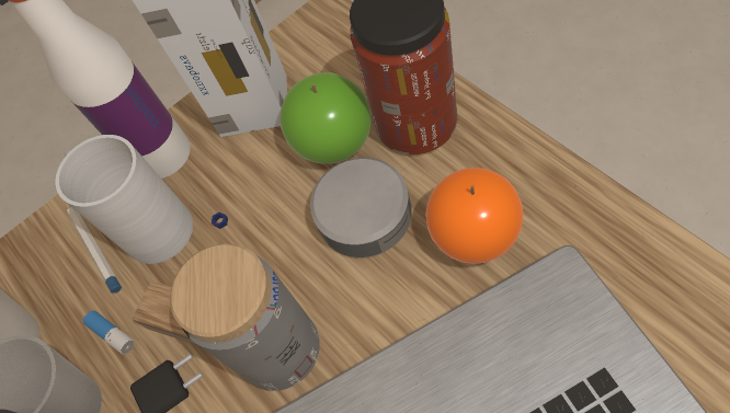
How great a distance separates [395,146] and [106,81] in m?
0.25

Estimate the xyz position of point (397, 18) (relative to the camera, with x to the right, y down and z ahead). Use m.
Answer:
(0.024, -0.141, 0.477)

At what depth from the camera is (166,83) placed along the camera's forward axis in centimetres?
160.3

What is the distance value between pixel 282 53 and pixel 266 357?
36.6cm

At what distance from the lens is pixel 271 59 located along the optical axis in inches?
23.93

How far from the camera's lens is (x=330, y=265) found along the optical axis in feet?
1.82

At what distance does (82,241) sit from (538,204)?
42.0cm

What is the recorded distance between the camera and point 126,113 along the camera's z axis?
551 mm

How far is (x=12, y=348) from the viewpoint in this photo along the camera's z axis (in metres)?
0.49

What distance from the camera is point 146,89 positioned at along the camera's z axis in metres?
0.56

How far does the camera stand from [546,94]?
1387mm

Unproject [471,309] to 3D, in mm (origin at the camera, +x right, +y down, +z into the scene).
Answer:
(84, 81, 500)

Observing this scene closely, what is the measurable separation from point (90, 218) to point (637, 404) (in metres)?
0.44

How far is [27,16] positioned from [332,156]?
25.1 cm

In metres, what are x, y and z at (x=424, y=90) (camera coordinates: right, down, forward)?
(0.048, -0.093, 0.512)

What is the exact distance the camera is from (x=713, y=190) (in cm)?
121.2

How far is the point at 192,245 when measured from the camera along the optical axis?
58.8cm
